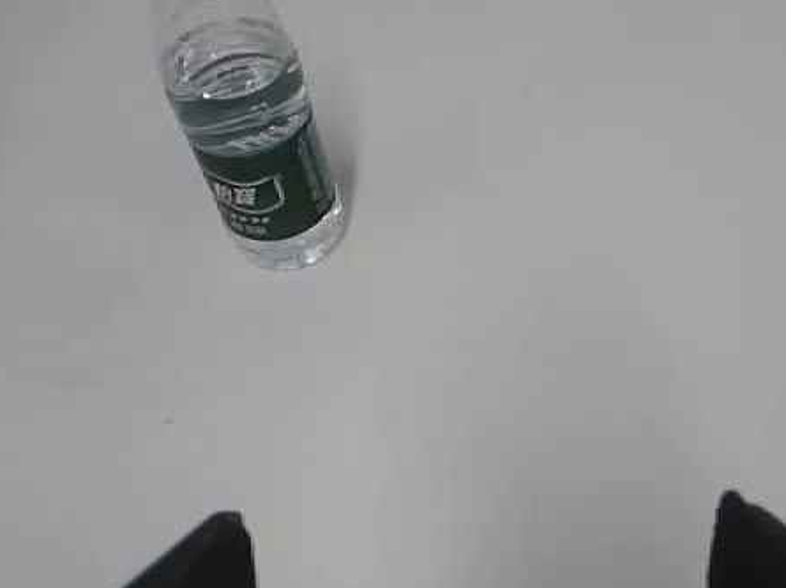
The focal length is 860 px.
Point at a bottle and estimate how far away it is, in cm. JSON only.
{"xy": [253, 135], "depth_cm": 37.3}
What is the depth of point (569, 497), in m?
0.360
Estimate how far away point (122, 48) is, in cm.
56.2
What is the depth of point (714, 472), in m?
0.363
